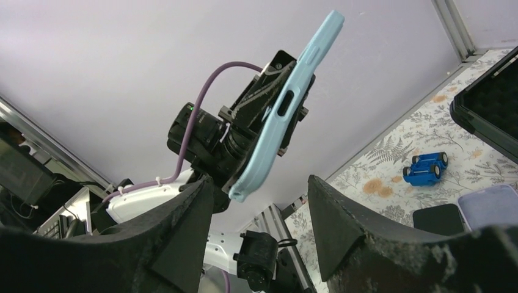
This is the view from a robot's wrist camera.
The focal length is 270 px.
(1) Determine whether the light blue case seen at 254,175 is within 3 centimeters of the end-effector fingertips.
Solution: Yes
